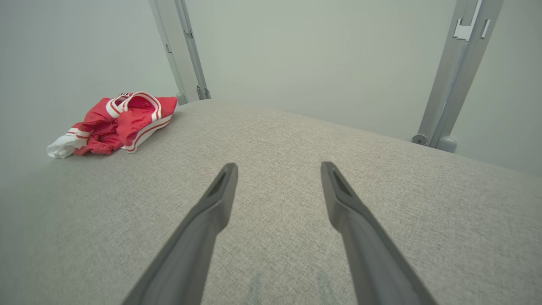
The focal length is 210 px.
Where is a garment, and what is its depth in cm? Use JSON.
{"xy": [114, 123], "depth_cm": 35.5}
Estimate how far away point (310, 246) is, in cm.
17.1
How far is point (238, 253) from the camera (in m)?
0.174
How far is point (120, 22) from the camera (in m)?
0.761
